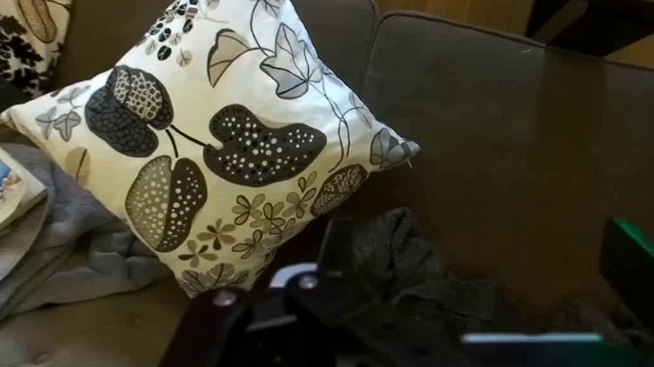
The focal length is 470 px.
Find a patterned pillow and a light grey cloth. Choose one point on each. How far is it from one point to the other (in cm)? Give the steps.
Patterned pillow: pixel (224, 140), depth ≈ 63.7 cm
Light grey cloth: pixel (68, 256), depth ≈ 77.8 cm
Difference across the image ≈ 36.0 cm
Depth difference = 77.8 − 63.7 = 14.1 cm
Distance = √(difference across the image² + depth difference²) = √(36.0² + 14.1²) = 38.7 cm
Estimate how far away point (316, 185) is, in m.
0.68
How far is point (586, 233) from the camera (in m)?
0.78
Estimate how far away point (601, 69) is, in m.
0.77
